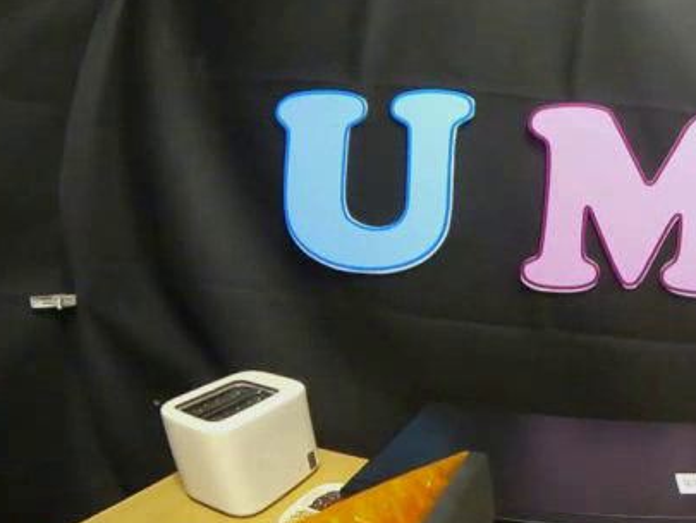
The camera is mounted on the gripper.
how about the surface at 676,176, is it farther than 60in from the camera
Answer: No.
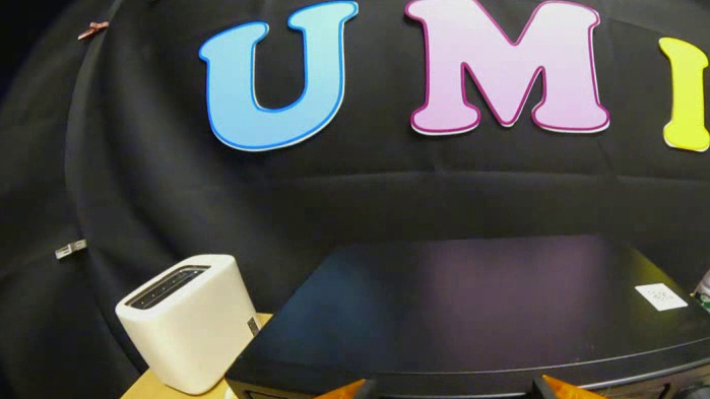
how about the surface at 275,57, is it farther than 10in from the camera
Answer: Yes.
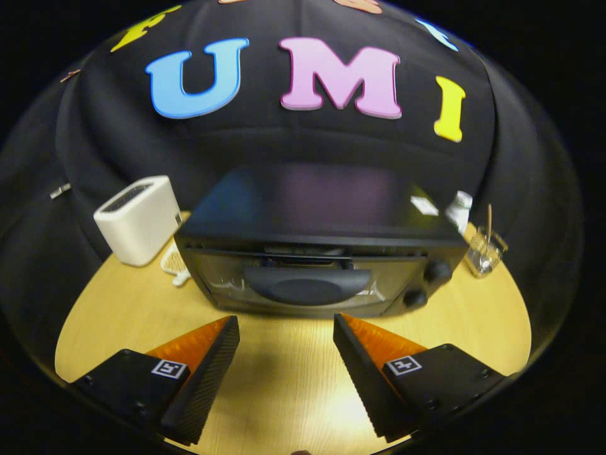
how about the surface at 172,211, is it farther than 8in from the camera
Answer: Yes.
